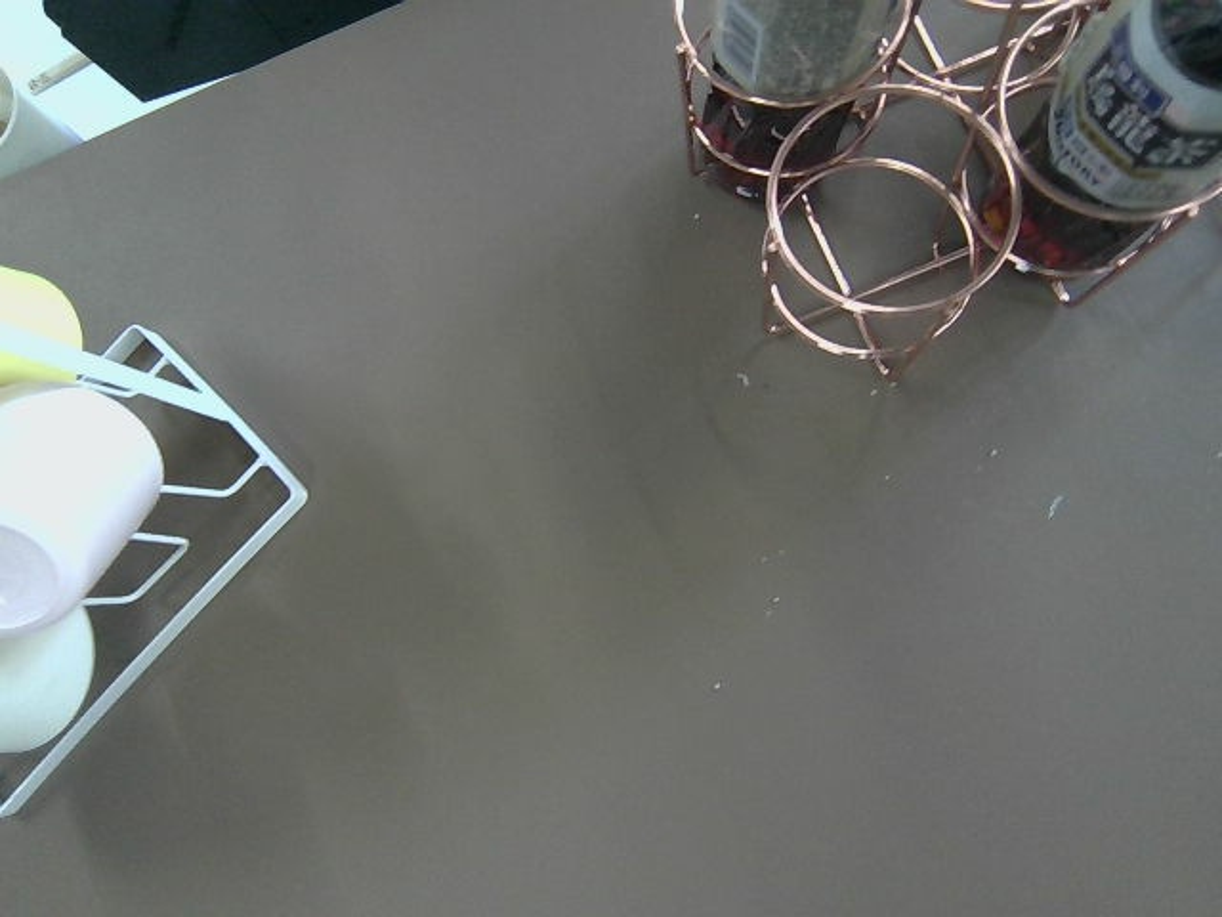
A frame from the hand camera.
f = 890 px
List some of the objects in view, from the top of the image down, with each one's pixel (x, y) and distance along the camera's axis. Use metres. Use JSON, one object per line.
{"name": "copper wire rack", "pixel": [810, 295], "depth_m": 0.428}
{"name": "yellow cup", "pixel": [29, 302], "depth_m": 0.370}
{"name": "white wire rack", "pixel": [140, 365], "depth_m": 0.471}
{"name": "white cup", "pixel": [81, 474], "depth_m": 0.320}
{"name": "white cup", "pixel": [46, 673], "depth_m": 0.344}

